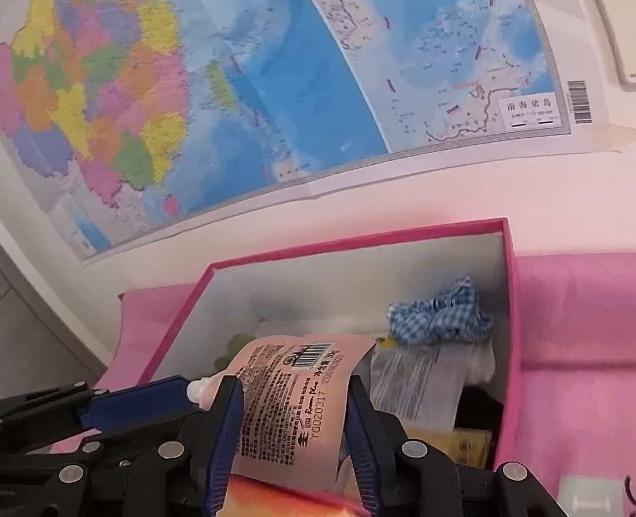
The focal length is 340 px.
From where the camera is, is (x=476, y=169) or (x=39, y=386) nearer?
(x=476, y=169)

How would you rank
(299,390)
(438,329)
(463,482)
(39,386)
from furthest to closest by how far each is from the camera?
(39,386) > (438,329) > (299,390) > (463,482)

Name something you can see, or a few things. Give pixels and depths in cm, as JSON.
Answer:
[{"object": "pink pouch", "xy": [294, 396], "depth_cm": 11.0}]

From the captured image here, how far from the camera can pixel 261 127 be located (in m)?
0.264

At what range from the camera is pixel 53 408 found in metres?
0.116

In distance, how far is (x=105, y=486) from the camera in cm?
5.6

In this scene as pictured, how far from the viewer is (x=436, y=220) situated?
0.845ft

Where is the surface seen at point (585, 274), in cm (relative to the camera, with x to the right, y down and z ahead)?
(19.4, 0.4, 19.2)

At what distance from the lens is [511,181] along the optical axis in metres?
0.206

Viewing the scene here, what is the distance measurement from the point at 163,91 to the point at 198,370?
0.273 metres

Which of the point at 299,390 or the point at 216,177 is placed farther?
the point at 216,177

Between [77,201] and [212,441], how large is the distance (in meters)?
0.598

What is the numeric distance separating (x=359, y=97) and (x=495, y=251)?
13.7 cm

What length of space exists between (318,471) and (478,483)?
0.173 ft

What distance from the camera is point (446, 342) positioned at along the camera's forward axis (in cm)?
20.7

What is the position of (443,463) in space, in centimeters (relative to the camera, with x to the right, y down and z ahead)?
(3.1, 4.7, 6.6)

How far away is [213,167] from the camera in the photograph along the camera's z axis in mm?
316

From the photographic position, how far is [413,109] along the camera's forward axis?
20.7 cm
